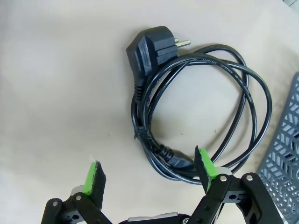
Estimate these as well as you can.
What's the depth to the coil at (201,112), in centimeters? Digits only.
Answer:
18.7
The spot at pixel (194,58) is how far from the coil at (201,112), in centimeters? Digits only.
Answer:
7.3
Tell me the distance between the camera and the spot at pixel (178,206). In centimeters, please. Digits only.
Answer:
24.4
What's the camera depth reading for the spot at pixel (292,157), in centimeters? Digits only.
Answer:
17.3
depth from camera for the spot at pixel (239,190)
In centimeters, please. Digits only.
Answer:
8.7
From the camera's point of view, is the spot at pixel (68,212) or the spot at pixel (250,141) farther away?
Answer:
spot at pixel (250,141)
